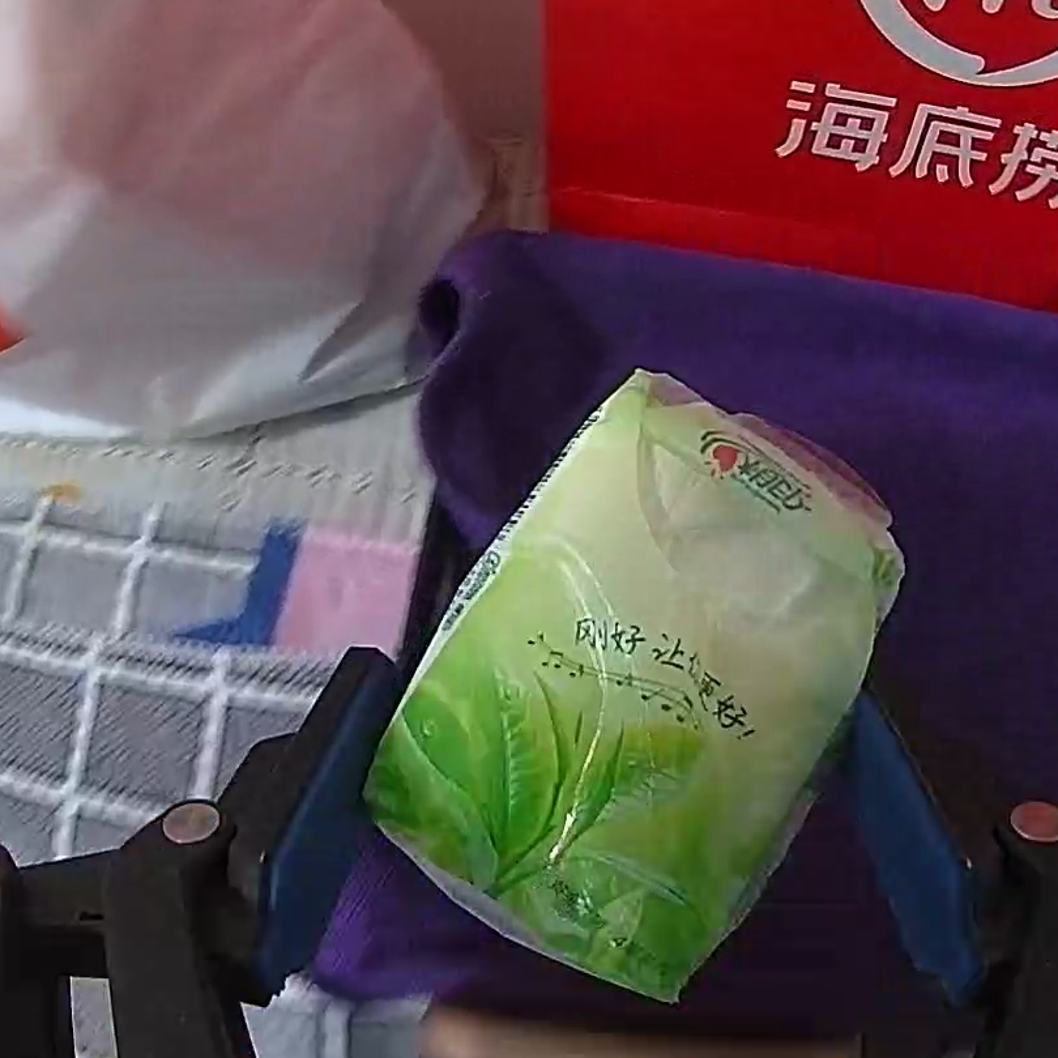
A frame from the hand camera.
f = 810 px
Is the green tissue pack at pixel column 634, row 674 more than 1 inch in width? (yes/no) yes
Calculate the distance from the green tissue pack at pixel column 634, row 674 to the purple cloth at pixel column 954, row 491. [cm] 18.0 centimetres
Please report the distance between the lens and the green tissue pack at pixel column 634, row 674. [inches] 3.9 inches
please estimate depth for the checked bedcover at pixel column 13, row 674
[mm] 186 millimetres
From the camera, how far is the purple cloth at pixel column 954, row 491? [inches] 9.6 inches
